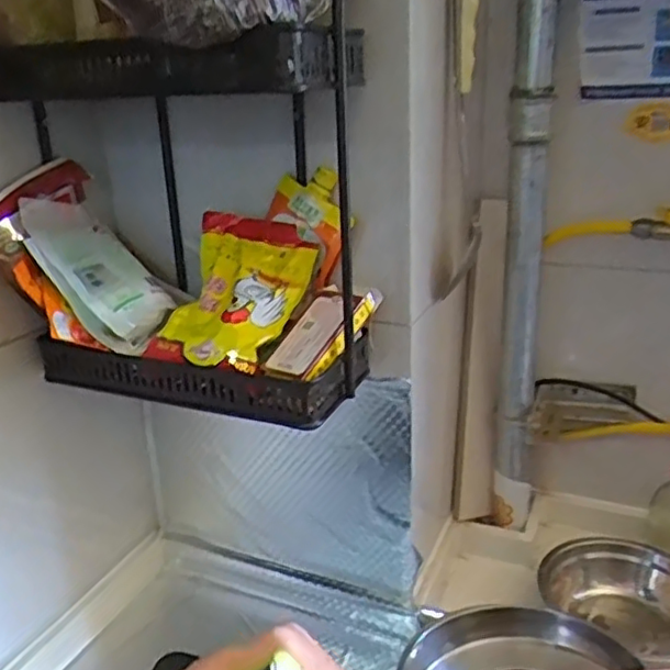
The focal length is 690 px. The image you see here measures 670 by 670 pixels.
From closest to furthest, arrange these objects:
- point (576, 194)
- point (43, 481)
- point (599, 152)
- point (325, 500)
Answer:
1. point (325, 500)
2. point (43, 481)
3. point (599, 152)
4. point (576, 194)

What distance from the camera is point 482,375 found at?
3.569 ft

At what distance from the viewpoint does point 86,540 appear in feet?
3.505

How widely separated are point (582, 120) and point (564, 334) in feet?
1.237

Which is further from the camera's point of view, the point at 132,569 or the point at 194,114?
the point at 132,569

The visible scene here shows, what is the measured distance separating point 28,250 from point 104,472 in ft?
1.472

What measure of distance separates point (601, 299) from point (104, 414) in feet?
2.625

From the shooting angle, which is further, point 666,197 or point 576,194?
point 576,194

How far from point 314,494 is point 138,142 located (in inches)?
20.49

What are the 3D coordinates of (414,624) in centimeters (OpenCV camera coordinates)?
(10.8, 39.2, 93.5)

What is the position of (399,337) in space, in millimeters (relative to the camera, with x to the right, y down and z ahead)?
(77, 3, 827)

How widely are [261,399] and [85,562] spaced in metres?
0.555

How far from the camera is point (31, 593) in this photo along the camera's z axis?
1.035 meters

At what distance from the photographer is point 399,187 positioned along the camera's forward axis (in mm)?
815

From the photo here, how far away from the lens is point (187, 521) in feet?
3.561

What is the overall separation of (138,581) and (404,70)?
0.846 meters

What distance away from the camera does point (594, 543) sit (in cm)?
101.4

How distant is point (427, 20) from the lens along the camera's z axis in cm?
80.7

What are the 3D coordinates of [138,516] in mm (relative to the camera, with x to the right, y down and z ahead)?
(-313, 290, 1093)

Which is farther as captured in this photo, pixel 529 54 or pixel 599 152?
pixel 599 152

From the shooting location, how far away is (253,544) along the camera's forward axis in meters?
1.037

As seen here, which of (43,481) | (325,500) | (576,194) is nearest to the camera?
(325,500)

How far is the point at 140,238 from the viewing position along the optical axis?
3.077 feet
